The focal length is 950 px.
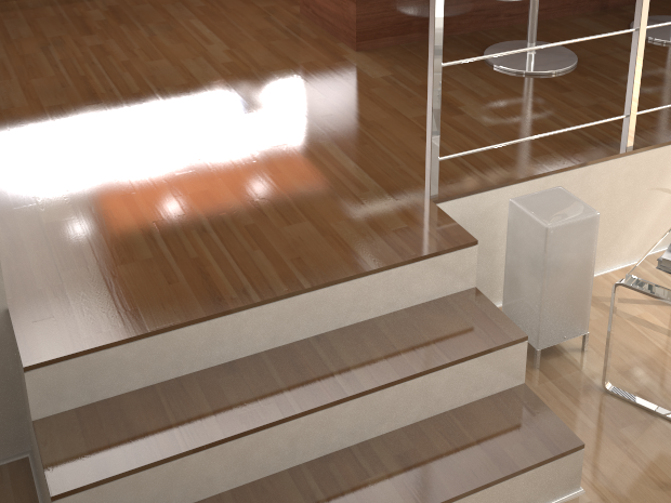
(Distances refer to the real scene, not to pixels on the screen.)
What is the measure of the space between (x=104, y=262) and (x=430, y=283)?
876 millimetres

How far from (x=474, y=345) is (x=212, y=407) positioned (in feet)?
2.22

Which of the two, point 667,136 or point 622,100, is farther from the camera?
point 622,100

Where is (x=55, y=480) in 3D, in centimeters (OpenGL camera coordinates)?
(-59, -47, -214)

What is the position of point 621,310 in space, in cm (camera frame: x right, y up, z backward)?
(93, -19, -313)

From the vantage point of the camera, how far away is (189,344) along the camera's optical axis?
2390mm

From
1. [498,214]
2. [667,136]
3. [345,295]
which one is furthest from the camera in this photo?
[667,136]

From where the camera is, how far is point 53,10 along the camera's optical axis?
4508 millimetres

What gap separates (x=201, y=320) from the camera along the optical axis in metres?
2.37

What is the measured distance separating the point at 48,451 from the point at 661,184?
2.14 metres

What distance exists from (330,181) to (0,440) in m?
1.15

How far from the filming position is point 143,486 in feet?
7.23

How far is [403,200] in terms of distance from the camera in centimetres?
284

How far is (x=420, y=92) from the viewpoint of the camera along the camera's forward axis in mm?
3562

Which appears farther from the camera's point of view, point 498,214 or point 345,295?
point 498,214

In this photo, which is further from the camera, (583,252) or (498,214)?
(498,214)

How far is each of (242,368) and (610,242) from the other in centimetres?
147

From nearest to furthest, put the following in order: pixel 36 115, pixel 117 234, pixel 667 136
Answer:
1. pixel 117 234
2. pixel 667 136
3. pixel 36 115

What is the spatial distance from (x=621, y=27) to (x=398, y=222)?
2.07m

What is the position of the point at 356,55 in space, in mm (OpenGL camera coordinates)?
(88, 816, -3915)

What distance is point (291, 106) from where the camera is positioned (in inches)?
136

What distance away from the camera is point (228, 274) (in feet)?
8.28

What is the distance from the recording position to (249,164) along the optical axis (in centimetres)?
306
